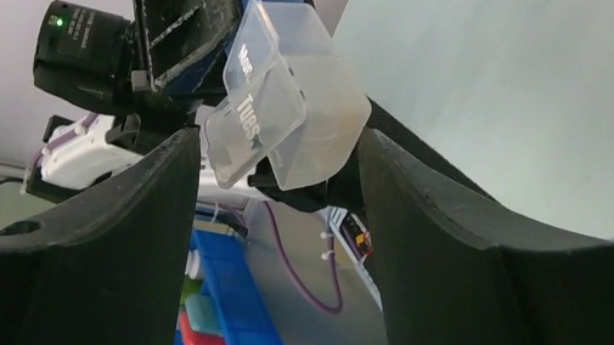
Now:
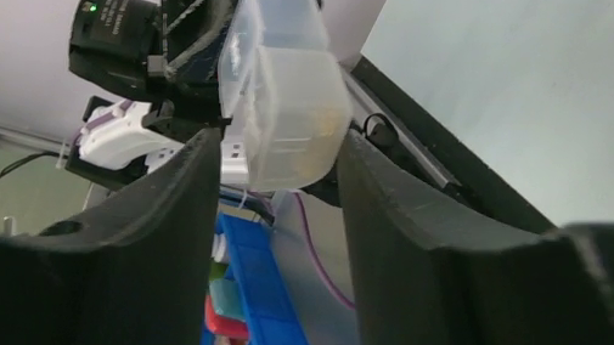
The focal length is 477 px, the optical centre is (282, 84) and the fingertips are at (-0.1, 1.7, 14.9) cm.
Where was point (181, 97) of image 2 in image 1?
[149, 110]
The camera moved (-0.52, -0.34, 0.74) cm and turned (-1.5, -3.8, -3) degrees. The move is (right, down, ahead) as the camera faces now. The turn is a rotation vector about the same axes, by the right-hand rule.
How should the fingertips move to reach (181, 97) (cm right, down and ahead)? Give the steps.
Same point in image 1: (149, 110)
Lens distortion: small
With the camera's turn undone = (149, 110) rotated by (1.5, 3.8, 3) degrees = (182, 91)
Disparity in y = 91 - 97 = -6 px, too small to triangulate
Depth by eye ≈ 35.8 cm
Right of the camera = (x - centre x) · depth / focal length = (181 - 282) · 35.8 / 477 = -7.6 cm
Down from the camera = (y - centre y) · depth / focal length = (97 - 84) · 35.8 / 477 = 1.0 cm
Offset = (right, down, depth) - fingertips = (-7.6, 1.0, 35.8) - (-0.1, 1.7, 14.9) = (-7.5, -0.7, 20.9) cm
Between the fingers? no
